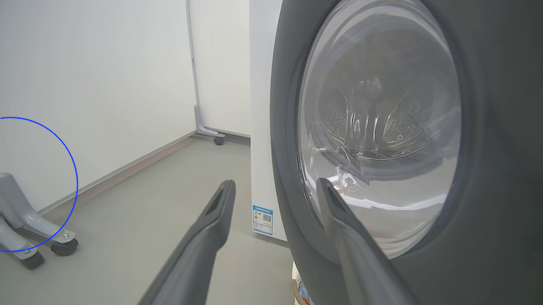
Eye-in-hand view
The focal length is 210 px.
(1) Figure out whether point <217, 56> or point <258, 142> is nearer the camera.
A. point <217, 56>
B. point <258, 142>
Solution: B
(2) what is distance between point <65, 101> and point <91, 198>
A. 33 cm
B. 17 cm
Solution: A
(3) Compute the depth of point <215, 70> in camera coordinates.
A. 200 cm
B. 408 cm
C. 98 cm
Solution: C
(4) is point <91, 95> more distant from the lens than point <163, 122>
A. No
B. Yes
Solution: A
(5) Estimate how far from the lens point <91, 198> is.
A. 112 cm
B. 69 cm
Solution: B
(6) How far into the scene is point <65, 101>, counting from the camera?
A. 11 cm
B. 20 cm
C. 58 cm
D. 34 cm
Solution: C
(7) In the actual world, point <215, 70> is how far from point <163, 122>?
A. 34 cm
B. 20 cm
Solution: A
